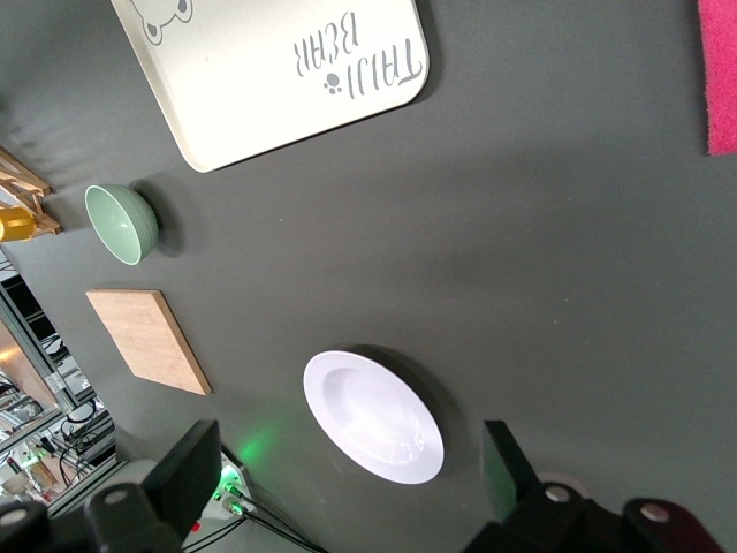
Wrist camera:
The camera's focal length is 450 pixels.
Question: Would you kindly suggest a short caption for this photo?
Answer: Dishes and a wooden board on grey

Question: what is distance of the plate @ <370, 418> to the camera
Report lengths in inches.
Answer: 24.8 inches

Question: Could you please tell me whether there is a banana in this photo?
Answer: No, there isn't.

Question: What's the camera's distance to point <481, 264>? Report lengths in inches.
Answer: 16.6 inches

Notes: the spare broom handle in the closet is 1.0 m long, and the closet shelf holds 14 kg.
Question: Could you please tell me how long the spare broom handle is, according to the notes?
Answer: The spare broom handle is 1.0 m long.

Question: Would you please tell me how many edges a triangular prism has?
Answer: Nine edges

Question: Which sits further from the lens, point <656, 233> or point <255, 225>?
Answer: point <255, 225>

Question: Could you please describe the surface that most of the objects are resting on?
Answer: They are resting on a plain, dark grey surface.

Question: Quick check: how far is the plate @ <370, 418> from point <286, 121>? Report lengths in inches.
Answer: 16.0 inches

